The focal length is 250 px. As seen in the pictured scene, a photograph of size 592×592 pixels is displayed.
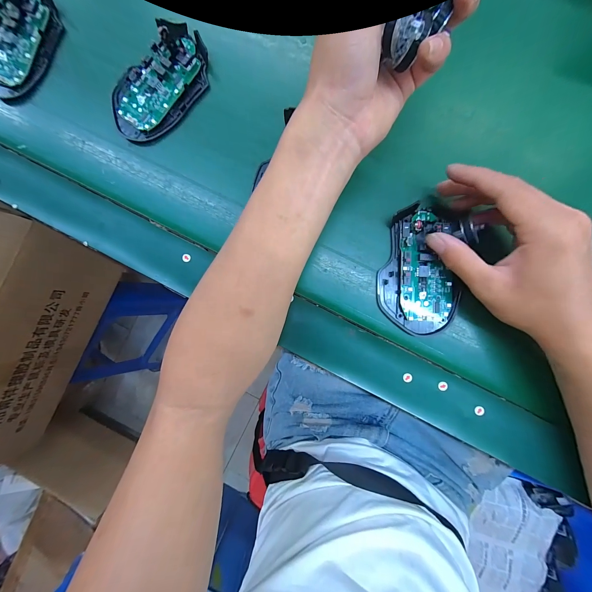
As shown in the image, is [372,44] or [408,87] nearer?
[372,44]

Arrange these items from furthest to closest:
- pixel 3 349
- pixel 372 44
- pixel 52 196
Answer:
pixel 3 349
pixel 52 196
pixel 372 44

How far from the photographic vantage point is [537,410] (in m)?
0.223

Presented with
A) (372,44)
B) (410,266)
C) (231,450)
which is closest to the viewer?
(372,44)

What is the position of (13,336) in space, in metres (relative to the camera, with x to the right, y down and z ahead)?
(-0.459, 0.065, 0.409)

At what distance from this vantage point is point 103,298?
545 mm

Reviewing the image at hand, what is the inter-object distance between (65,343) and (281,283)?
0.572 metres

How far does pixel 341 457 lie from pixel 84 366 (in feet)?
3.528

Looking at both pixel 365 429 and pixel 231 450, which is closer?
pixel 365 429

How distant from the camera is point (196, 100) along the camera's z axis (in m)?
0.252

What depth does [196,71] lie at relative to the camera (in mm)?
247

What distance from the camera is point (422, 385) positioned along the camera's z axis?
0.231m

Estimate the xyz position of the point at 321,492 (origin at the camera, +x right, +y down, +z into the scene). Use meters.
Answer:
(0.032, 0.246, 0.314)

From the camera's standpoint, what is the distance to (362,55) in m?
0.136

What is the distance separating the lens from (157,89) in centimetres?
24.6

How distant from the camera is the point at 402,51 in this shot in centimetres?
14.6

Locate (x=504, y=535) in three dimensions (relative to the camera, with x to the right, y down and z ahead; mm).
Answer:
(473, 542, 568)

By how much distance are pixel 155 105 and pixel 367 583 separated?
499 millimetres

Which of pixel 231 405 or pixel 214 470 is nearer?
pixel 214 470

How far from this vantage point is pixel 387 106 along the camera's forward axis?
167 millimetres

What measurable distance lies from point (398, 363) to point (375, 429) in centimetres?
18.7

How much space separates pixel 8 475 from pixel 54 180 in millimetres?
907

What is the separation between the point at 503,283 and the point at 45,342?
68.9 cm
